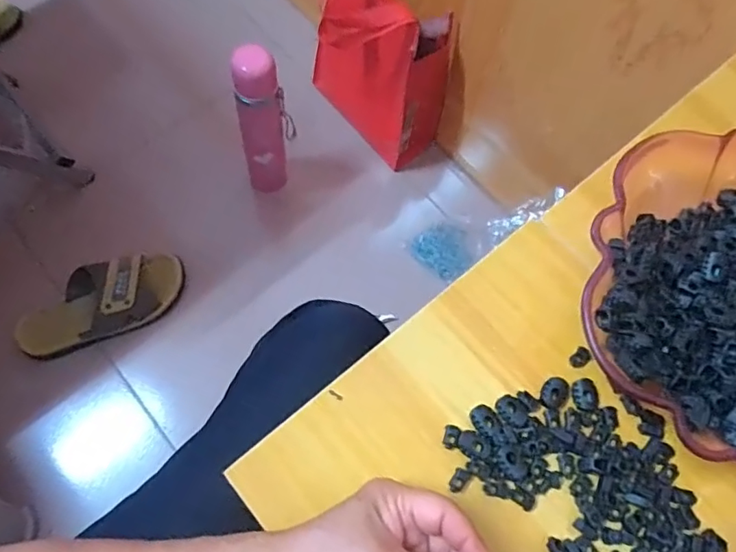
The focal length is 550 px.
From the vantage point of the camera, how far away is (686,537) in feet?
1.140

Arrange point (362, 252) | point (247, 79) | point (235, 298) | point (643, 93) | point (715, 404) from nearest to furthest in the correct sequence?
point (715, 404)
point (643, 93)
point (247, 79)
point (235, 298)
point (362, 252)

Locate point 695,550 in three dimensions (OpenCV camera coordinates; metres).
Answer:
(0.204, 0.172, 0.343)

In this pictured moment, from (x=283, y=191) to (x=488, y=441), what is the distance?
677 millimetres

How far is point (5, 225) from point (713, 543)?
1045 mm

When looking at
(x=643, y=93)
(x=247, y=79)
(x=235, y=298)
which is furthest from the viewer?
(x=235, y=298)

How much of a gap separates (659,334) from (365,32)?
23.22 inches

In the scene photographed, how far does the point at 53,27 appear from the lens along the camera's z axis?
1.129 metres

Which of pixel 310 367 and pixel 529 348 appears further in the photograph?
pixel 310 367

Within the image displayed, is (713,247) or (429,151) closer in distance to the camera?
(713,247)

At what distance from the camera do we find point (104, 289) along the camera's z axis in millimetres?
820

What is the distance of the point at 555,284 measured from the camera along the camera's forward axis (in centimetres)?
41.6

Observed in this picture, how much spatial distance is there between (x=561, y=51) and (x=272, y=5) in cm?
78.9

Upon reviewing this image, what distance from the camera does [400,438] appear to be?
1.189ft

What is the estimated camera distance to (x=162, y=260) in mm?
868

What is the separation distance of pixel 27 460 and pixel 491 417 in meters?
0.712

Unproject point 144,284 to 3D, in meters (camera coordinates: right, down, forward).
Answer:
(-0.350, 0.013, 0.848)

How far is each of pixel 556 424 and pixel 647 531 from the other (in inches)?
3.21

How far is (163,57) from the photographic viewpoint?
131.2cm

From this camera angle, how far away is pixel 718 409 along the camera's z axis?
0.345 metres

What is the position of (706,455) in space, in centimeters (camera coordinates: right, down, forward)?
(19.5, 10.4, 31.7)

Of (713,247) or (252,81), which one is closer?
(713,247)

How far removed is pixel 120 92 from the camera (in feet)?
4.257
